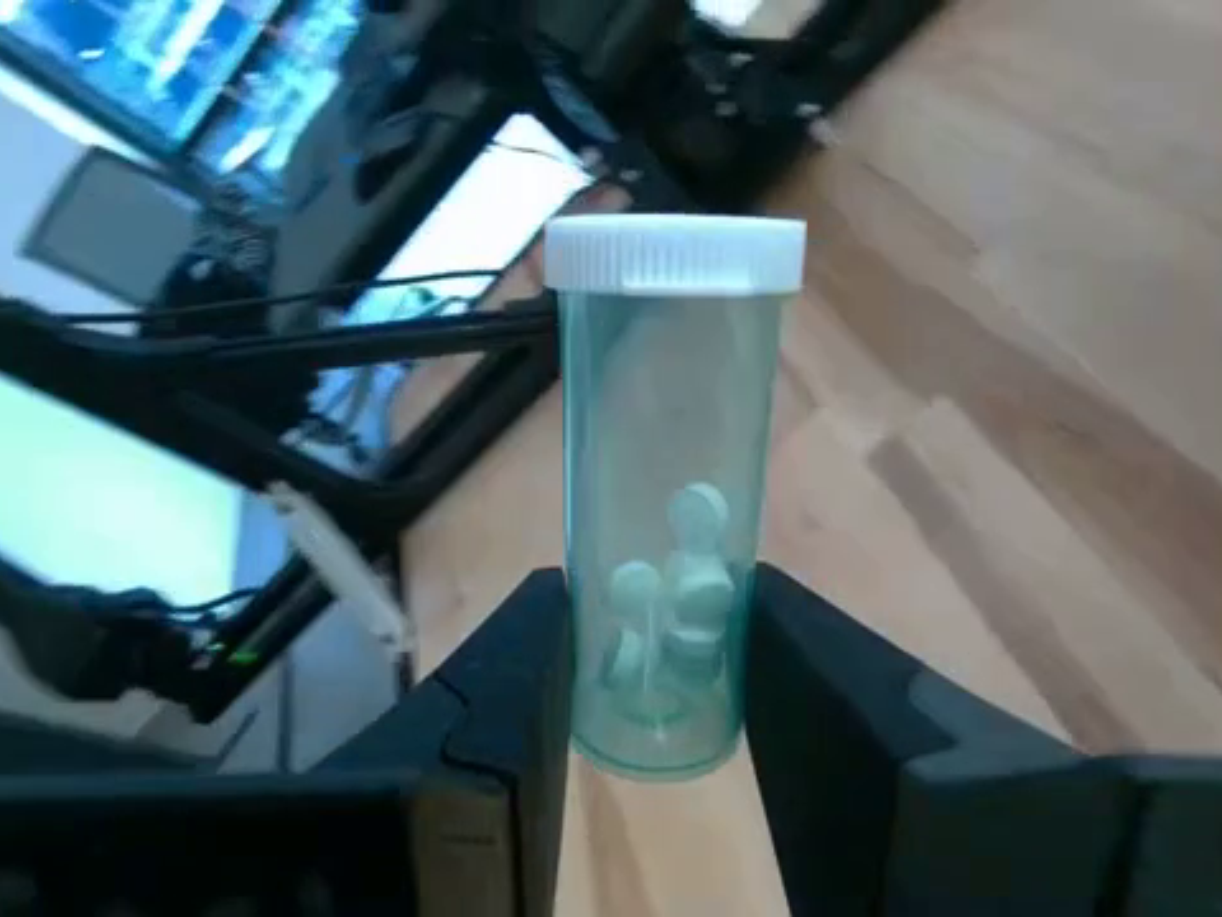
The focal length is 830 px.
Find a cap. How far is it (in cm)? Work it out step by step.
Location: (617, 253)
Edge pixels: (545, 252), (802, 257)
Apparent size = √((802 − 545)² + (257 − 252)²) = 257 px
Actual size ≈ 2.6 cm
Distance from the camera = focal length × actual size ÷ apparent size = 830 × 2.6 ÷ 257 = 8.4 cm
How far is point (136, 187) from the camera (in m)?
2.390
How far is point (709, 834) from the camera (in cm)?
34.4
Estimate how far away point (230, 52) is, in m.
3.244
